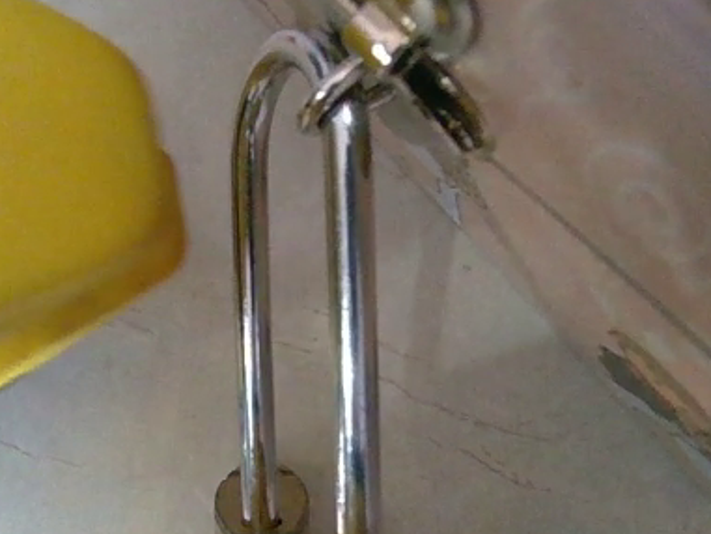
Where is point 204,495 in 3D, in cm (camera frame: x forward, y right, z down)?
(11.5, -2.5, 3.7)

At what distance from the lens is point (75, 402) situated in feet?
0.40

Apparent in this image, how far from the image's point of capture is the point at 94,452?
0.12 meters

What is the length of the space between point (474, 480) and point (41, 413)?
0.07 metres

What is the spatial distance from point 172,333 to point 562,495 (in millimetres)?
66

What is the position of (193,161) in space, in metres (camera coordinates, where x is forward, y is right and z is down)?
(0.126, -0.028, -0.018)

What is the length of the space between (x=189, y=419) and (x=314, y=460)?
0.072 feet

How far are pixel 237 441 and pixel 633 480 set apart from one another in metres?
0.06

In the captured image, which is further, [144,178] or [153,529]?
[153,529]

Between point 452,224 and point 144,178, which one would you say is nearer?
point 144,178

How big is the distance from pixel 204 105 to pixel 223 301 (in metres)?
0.04

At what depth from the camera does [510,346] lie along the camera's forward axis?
0.373ft

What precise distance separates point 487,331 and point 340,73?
0.200 feet

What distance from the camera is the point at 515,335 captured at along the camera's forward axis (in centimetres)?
11.4

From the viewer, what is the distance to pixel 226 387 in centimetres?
11.8

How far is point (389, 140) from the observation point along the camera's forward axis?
0.375 feet

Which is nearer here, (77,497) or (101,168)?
(101,168)

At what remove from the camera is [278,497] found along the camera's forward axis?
0.09m

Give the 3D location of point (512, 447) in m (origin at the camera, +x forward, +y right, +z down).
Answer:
(0.111, 0.023, 0.027)

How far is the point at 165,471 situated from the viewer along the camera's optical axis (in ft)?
0.38

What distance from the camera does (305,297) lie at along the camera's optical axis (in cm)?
11.9
